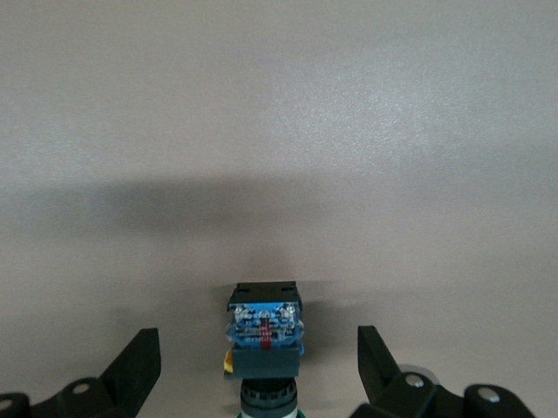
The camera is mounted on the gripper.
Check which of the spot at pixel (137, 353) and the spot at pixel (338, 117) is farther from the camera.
The spot at pixel (338, 117)

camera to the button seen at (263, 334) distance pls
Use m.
About 0.151 metres

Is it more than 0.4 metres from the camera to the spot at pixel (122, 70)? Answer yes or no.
No

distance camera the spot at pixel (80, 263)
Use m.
About 0.179 metres

